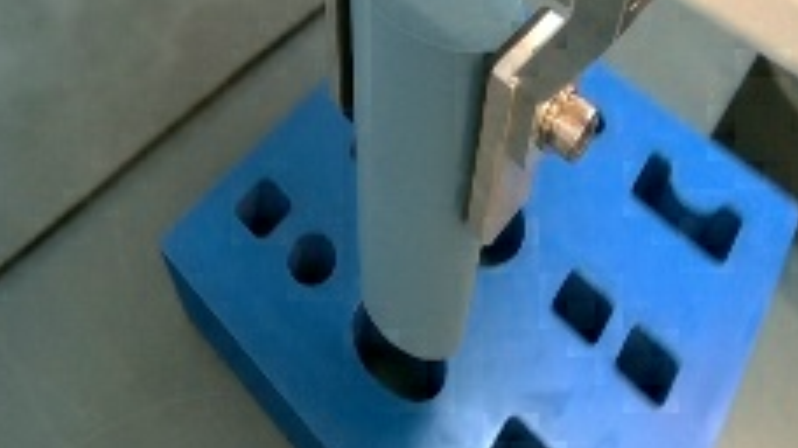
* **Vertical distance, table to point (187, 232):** 2 inches
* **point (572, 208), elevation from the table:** 2 inches
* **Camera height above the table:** 10 inches
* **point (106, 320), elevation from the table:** 0 inches
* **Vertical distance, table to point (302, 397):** 2 inches
